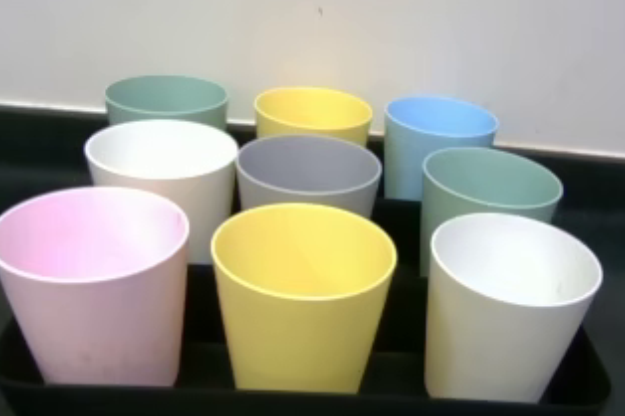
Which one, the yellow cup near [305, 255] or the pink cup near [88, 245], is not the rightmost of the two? The pink cup.
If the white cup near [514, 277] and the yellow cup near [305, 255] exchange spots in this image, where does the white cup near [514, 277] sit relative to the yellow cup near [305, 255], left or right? Left.
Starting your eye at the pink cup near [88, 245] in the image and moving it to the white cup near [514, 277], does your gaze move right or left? Right.
